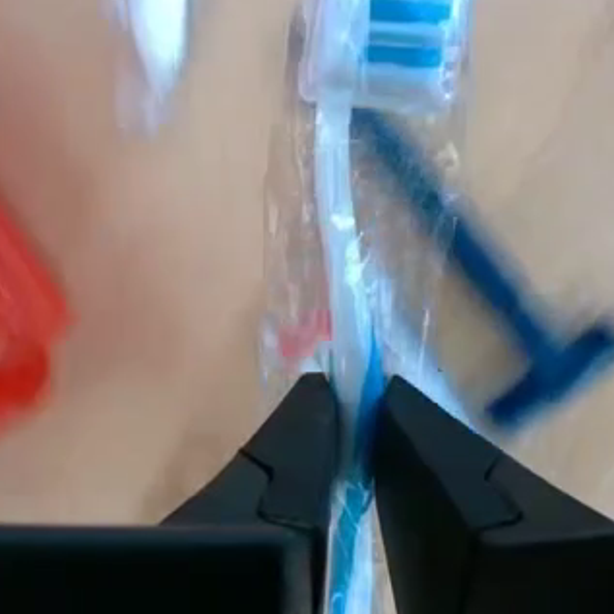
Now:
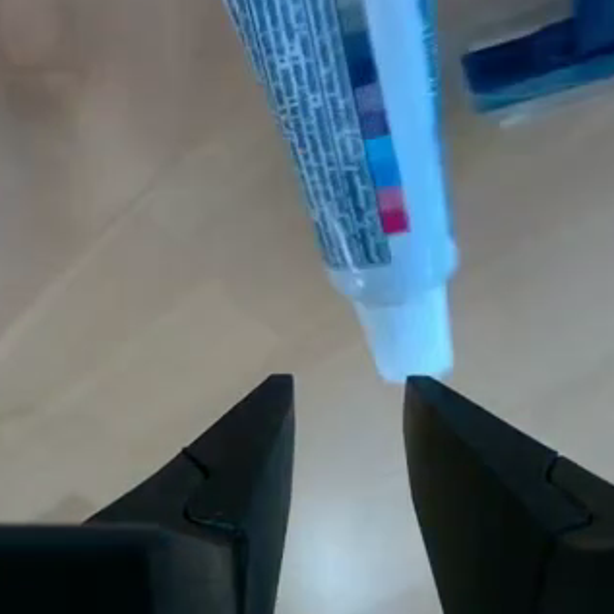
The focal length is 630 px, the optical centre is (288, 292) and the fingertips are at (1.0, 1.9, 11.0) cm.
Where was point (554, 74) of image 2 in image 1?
[535, 403]
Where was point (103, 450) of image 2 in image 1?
out of view
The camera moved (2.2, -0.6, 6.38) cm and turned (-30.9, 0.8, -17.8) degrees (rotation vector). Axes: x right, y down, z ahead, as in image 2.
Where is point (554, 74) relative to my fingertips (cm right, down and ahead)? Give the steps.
Match in image 1: (535, 403)
Lens distortion: too large to triangulate
Depth by eye ≈ 9.6 cm
Right of the camera = (x − centre x) × depth ÷ focal length = (554 − 288) × 9.6 ÷ 630 = 4.1 cm
Down from the camera = (y − centre y) × depth ÷ focal length = (74 − 292) × 9.6 ÷ 630 = -3.3 cm
Offset = (right, down, depth) − fingertips = (4.1, -3.3, 9.6) − (1.0, 1.9, 11.0) = (3.1, -5.2, -1.4) cm
Between the fingers? no
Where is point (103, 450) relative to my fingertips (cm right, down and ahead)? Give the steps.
Match in image 1: out of view, so can't triangulate
Depth by eye ≈ 17.3 cm
Right of the camera = (x − centre x) × depth ÷ focal length = (103 − 288) × 17.3 ÷ 630 = -5.1 cm
Down from the camera = (y − centre y) × depth ÷ focal length = (450 − 292) × 17.3 ÷ 630 = 4.3 cm
Offset = (right, down, depth) − fingertips = (-5.1, 4.3, 17.3) − (1.0, 1.9, 11.0) = (-6.1, 2.4, 6.3) cm
Between the fingers? no
